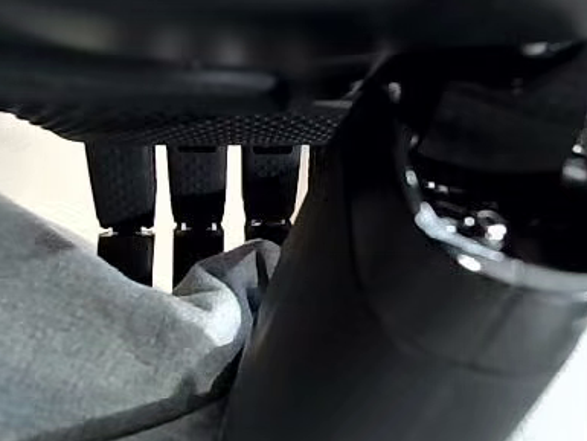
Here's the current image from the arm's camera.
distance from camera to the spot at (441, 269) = 63 mm
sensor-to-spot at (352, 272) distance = 70 mm
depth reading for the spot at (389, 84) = 68 mm
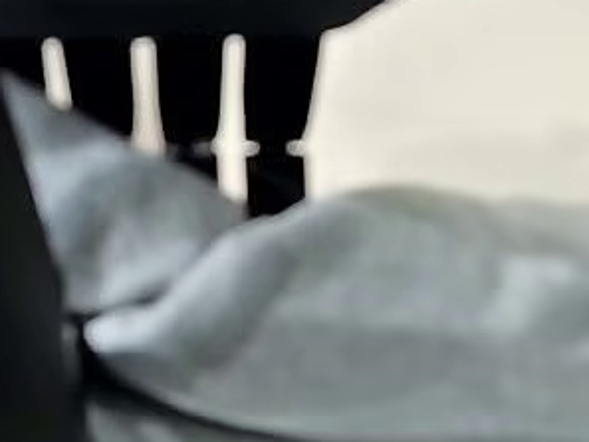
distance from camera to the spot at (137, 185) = 120 mm
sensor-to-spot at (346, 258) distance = 127 mm
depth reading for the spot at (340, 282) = 126 mm
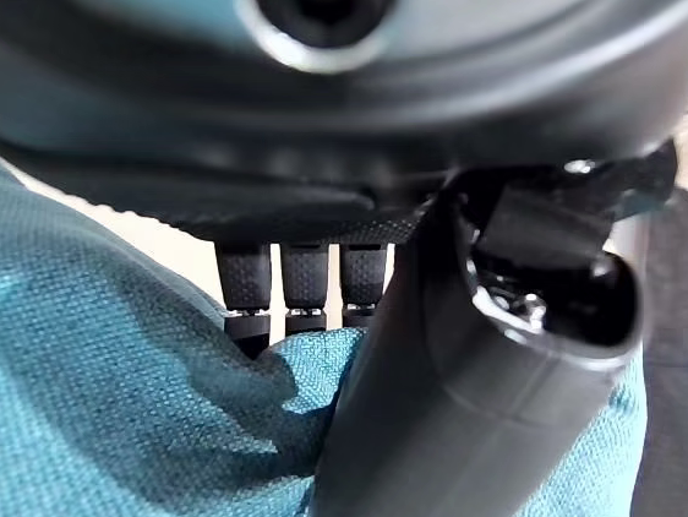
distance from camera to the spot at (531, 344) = 61 mm
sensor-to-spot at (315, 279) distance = 135 mm
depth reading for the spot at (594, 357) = 61 mm
